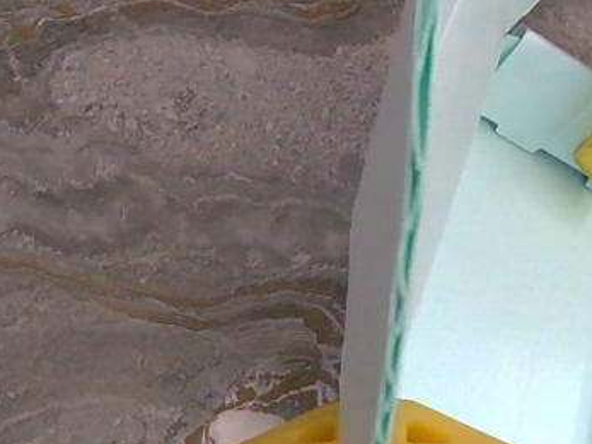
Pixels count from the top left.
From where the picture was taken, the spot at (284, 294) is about 0.212 m away.
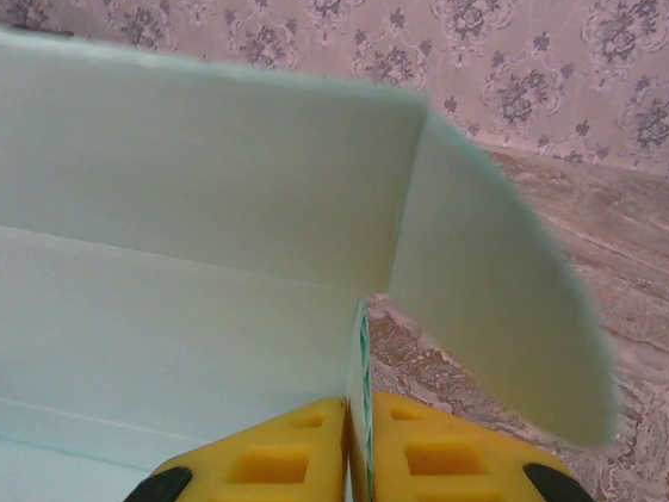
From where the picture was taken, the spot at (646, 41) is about 0.335 m away.
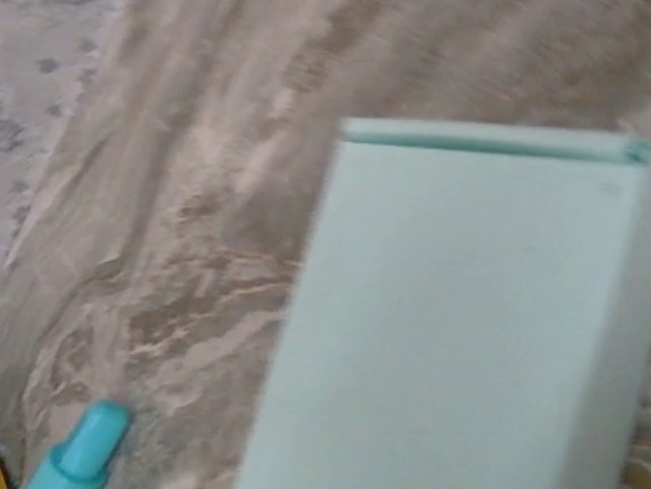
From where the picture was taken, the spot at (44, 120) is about 0.478 m away.
